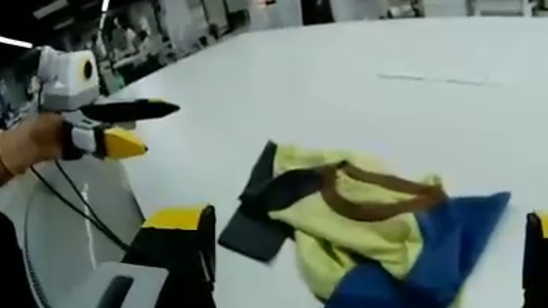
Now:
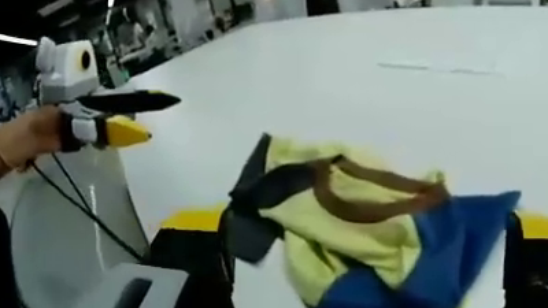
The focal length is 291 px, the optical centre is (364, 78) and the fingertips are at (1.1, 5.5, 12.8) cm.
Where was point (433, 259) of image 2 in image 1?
[434, 252]
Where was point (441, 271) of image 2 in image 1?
[442, 263]
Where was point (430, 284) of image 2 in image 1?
[432, 274]
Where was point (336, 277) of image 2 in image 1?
[346, 271]
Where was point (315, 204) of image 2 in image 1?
[324, 206]
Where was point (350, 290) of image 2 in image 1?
[359, 283]
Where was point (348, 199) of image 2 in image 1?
[354, 200]
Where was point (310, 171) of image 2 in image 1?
[317, 176]
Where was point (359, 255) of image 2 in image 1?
[367, 251]
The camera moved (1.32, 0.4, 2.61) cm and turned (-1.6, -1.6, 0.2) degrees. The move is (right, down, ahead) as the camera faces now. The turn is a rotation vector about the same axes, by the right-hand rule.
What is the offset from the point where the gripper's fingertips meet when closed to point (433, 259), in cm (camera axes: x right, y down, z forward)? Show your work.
Match in image 1: (434, 252)
Lens distortion: noticeable, but triangulation still works here
Without the rotation = (434, 252) rotated by (1.6, 1.6, -0.2) degrees = (442, 242)
Parallax in y = 242 - 259 = -17 px
Pixels from centre = 242 - 78 = 164 px
Depth = (focal length * move down - pixels from centre * move ahead) / parallax = (291 * 0.4 - 164 * 2.61) / (-17) = (116.4 - 428.04) / (-17) = -311.64 / (-17) = 18.3 cm
Right of the camera ≈ 5.2 cm
Down from the camera ≈ 13.5 cm
From the fingertips = (right, down, depth) - fingertips = (5.2, 13.5, 18.3) - (1.1, 5.5, 12.8) = (4.1, 8.0, 5.5) cm
Would closing now pinch that exact spot? no
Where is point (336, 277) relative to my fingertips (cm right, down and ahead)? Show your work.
Match in image 1: (346, 271)
Lens distortion: too large to triangulate
Depth by eye ≈ 20.4 cm
Right of the camera ≈ -2.4 cm
Down from the camera ≈ 16.8 cm
From the fingertips = (right, down, depth) - fingertips = (-2.4, 16.8, 20.4) - (1.1, 5.5, 12.8) = (-3.5, 11.3, 7.6) cm
Would closing now pinch that exact spot? no
